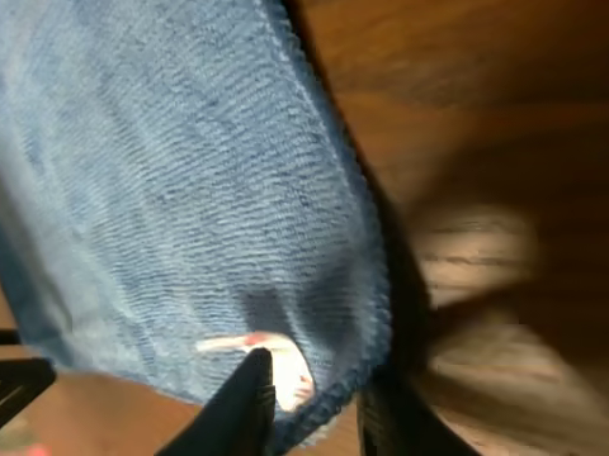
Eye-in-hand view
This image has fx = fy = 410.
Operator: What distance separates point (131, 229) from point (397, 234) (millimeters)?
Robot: ~99 millimeters
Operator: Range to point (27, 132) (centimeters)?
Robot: ~17.1 centimeters
